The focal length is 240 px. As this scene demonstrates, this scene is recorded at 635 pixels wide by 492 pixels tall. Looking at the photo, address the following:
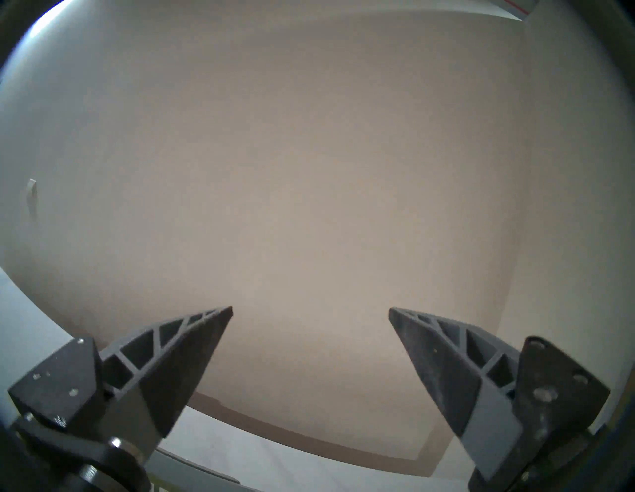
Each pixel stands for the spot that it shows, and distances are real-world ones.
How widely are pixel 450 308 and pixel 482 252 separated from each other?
0.778 feet

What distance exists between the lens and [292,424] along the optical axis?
824 mm

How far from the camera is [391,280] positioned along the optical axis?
33.03 inches

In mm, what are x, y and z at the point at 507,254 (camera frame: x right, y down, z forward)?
(727, 43, 824)

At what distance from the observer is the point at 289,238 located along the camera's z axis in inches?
33.51

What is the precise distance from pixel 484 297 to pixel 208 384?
1.073 meters

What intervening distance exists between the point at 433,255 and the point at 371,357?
427 mm

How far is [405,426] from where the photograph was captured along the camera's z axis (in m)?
0.817

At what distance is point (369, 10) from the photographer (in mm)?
853

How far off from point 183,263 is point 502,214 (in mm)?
1201

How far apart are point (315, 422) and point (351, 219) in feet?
2.486

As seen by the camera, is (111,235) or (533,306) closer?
(533,306)

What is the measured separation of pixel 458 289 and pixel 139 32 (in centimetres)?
182.4

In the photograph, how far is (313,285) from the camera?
846 mm

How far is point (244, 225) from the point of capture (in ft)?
2.810

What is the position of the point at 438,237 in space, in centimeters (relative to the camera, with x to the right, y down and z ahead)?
(44.5, -1.9, 83.7)

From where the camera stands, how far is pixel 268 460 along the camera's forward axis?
0.495 m

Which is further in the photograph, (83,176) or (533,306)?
(83,176)

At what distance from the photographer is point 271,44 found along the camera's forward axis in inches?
34.19

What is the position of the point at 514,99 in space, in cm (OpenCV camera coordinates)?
(83.4, -60.0, 82.1)

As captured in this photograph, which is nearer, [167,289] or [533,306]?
[533,306]
